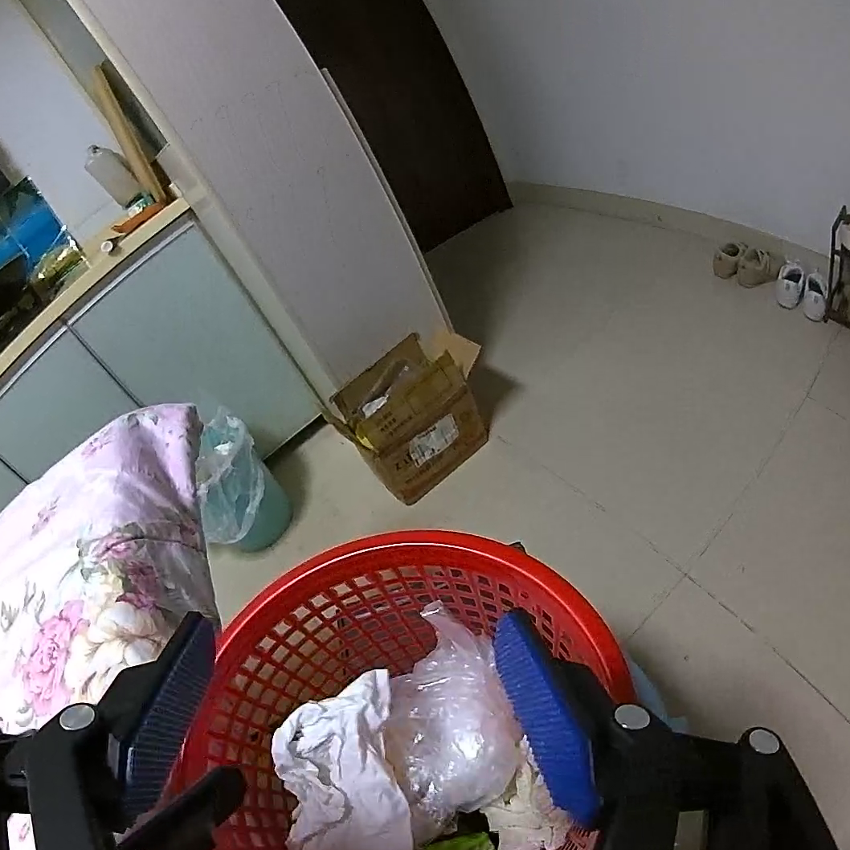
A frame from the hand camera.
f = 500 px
the red basket at (340, 615) depth: 26 cm
the cardboard box at (410, 416) width (real): 29 cm
nearer to lens (the cardboard box at (410, 416) / the white paper at (353, 833)): The white paper
